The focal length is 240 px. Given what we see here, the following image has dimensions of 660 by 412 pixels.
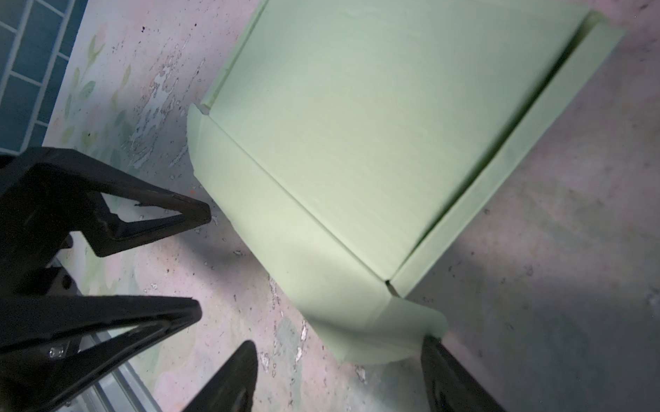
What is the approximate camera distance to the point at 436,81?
8.7 cm

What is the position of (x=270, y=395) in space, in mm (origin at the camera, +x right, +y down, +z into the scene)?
(-37, 112, 146)

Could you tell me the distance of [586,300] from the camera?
3.53 inches

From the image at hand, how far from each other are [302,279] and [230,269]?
98 millimetres

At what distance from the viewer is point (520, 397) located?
0.09 meters

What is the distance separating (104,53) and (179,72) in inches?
8.29

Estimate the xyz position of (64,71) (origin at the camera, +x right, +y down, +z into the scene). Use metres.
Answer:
(-0.457, -0.216, 0.433)

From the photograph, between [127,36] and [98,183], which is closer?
[98,183]

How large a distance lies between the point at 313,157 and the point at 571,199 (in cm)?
11.1

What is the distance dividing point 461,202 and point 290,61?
10.3 cm

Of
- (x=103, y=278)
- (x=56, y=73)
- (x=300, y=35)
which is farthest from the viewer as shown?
(x=56, y=73)

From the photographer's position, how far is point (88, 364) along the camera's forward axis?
102 millimetres

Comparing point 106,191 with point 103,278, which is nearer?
point 106,191

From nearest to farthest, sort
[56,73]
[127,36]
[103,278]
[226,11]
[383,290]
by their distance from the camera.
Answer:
[383,290], [226,11], [103,278], [127,36], [56,73]

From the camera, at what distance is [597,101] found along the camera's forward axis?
0.10 meters

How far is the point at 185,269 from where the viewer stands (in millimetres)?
204

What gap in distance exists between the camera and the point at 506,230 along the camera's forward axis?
4.15 inches

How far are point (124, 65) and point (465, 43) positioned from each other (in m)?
0.41

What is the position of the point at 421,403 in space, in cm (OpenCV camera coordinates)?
(4.4, 8.9, 10.9)

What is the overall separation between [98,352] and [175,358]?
0.351 feet

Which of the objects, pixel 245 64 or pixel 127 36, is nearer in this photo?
pixel 245 64

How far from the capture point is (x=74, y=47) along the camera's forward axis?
0.43 metres

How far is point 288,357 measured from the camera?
0.14 meters
